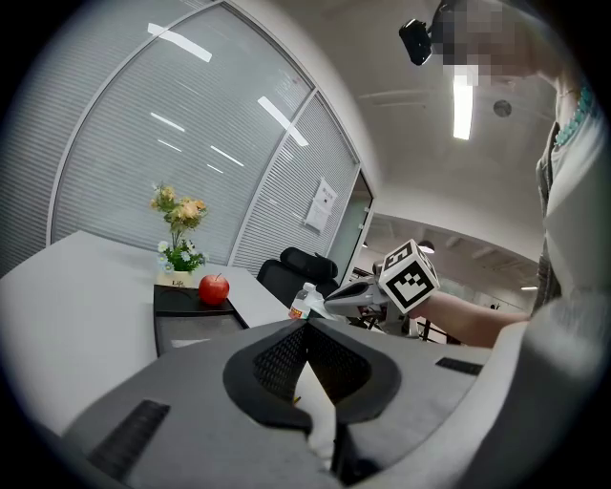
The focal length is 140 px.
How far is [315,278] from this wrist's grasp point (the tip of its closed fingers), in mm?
808

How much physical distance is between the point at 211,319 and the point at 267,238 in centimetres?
84.0

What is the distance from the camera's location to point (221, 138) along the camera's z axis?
2.103 ft

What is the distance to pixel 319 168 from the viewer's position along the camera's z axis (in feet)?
4.182

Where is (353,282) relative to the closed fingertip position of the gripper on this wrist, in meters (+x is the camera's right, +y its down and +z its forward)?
(0.088, 0.023, 0.179)

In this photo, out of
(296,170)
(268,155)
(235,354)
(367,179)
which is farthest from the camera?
(367,179)

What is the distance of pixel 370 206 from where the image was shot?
8.129 feet

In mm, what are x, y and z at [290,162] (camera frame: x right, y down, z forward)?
(-133, -650, 1031)

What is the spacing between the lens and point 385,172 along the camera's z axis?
2.525 meters

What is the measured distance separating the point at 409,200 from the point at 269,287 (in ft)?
8.920

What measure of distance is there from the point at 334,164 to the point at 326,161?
0.138m

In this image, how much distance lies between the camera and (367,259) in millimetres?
4830

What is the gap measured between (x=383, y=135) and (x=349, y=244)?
2.172m

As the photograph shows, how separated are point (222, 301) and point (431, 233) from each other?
429.8cm

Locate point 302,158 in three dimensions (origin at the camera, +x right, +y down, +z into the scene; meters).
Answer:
(-0.046, -0.737, 1.098)

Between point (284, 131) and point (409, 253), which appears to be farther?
point (284, 131)

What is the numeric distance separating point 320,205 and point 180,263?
1.255 metres

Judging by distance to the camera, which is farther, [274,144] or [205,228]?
[274,144]

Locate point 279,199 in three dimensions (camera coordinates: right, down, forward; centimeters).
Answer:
(-21.7, -35.8, 106.0)

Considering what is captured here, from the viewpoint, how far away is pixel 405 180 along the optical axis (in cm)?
236.3

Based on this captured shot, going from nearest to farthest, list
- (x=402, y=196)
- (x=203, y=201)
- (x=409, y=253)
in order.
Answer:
(x=409, y=253), (x=203, y=201), (x=402, y=196)

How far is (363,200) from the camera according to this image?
2556 millimetres

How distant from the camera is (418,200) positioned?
7.024 feet

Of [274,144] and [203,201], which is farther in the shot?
[274,144]

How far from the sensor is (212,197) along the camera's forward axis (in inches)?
28.30

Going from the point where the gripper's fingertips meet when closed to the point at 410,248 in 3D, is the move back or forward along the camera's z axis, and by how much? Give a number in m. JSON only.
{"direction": "forward", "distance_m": 0.074}

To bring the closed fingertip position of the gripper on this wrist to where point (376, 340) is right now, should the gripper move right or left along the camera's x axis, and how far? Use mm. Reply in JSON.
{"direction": "right", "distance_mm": 28}
